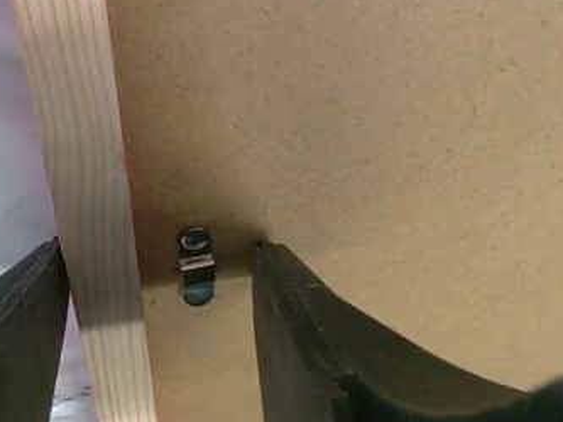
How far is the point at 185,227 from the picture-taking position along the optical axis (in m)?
0.149

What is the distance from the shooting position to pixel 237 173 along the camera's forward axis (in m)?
0.144

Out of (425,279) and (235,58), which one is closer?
(235,58)

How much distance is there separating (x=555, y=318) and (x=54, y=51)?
0.535 feet

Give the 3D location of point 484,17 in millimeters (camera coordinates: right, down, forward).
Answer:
(41, -40, 140)

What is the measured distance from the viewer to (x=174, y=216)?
0.147 m

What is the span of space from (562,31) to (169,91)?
3.34 inches

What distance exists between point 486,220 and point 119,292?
0.307 ft

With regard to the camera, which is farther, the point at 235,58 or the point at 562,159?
the point at 562,159

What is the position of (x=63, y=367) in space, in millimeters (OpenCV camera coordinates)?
(-59, 42, 174)

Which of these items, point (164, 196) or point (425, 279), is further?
point (425, 279)

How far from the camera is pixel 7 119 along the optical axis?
126 mm

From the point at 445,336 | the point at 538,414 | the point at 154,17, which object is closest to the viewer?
the point at 538,414

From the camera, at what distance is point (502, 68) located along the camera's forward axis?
14.8cm

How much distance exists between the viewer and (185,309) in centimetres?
16.3

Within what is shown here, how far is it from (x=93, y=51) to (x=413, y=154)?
0.078m

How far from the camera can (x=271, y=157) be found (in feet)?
0.475

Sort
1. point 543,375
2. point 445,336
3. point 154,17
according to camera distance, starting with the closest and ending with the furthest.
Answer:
point 154,17
point 445,336
point 543,375

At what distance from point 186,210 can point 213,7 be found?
46 mm

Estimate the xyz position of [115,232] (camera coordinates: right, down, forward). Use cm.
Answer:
(-3.3, 0.4, 13.0)

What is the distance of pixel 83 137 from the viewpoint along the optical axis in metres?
0.117

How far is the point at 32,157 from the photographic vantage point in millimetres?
133

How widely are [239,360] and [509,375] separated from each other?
89 millimetres
